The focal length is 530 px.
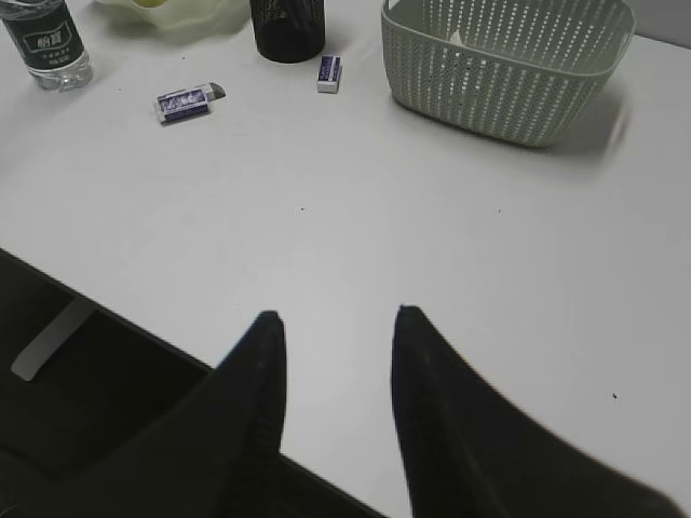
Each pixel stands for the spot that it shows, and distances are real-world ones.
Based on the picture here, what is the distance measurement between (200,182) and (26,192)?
145 millimetres

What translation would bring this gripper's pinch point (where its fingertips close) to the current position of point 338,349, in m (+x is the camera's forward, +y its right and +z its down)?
(0.240, -0.005, 0.049)

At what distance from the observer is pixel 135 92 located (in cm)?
53.5

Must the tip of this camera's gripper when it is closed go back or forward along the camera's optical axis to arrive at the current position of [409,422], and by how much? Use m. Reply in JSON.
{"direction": "back", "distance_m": 0.020}

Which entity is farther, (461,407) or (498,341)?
(498,341)

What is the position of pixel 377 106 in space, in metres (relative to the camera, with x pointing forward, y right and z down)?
(0.522, 0.029, -0.132)

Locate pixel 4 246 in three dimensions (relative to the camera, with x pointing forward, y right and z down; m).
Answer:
(0.416, -0.267, 0.005)

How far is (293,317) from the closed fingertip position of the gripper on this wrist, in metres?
0.260

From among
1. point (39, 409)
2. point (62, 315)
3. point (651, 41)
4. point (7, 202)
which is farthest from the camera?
point (62, 315)

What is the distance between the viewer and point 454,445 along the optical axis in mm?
70

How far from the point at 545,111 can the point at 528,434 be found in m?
0.411

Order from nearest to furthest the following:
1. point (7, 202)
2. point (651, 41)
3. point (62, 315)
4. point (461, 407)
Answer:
point (461, 407) → point (7, 202) → point (651, 41) → point (62, 315)

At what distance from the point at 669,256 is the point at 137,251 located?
0.410 meters

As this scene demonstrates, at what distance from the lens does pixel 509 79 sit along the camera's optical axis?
1.382 ft

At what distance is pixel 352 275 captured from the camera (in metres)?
0.398

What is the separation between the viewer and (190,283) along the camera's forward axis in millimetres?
394

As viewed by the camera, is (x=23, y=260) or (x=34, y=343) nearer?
(x=23, y=260)

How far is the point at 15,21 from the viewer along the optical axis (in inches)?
18.43

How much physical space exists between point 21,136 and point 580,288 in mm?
502

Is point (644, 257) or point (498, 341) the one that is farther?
point (644, 257)

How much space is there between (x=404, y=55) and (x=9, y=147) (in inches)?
14.37

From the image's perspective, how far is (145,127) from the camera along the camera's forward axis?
1.646ft

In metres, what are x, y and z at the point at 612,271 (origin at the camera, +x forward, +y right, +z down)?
(0.400, 0.199, 0.024)

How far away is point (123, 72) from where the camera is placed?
21.80 inches

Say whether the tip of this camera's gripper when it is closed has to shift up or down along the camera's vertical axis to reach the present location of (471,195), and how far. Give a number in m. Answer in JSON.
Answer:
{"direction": "up", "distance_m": 0.063}

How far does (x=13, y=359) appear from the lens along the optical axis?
110.2 cm

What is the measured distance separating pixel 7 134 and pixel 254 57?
249mm
